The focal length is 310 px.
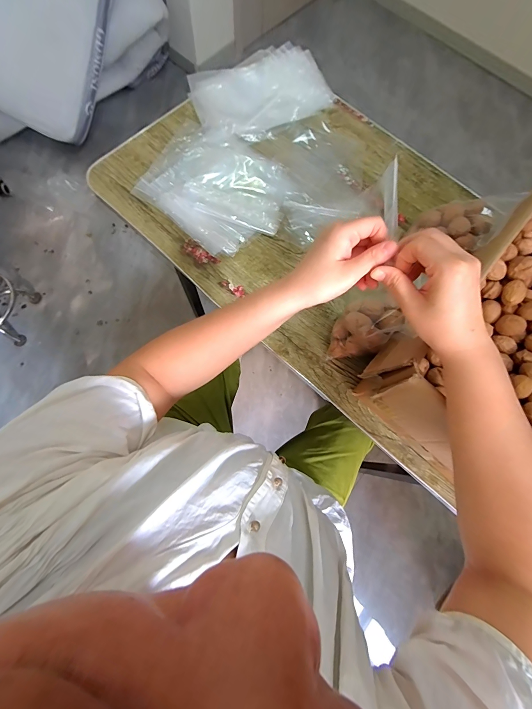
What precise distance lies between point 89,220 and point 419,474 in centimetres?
166.4

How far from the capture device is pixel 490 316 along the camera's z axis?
1.532ft

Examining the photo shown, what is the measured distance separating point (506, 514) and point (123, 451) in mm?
336

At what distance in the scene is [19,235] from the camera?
1.400 meters

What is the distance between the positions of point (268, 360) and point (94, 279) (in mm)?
862

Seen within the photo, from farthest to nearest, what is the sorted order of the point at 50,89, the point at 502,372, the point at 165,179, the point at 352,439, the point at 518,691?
1. the point at 50,89
2. the point at 352,439
3. the point at 165,179
4. the point at 502,372
5. the point at 518,691

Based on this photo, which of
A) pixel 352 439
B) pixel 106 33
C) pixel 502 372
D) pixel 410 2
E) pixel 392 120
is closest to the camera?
pixel 502 372

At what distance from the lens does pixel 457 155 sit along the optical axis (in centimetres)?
161.9

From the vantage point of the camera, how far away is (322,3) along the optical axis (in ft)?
5.795

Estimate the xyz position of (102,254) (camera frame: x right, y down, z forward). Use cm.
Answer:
(-74.5, -45.4, 139.9)

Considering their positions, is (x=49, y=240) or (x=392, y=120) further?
(x=392, y=120)

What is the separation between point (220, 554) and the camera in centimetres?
25.1

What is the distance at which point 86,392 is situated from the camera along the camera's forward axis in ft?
1.005

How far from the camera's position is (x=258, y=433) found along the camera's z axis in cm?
118.3

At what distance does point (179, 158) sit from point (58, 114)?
52.62 inches

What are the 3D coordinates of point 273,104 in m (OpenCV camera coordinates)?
(0.016, -0.523, 0.643)

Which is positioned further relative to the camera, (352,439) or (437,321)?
(352,439)

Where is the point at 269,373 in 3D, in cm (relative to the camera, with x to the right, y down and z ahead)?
(1.4, 7.8, 125.9)

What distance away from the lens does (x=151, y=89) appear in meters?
1.613

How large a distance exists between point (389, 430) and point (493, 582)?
0.250 metres

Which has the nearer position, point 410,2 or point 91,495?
point 91,495

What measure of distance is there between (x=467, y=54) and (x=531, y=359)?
8.204 ft

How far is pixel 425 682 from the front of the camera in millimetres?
213
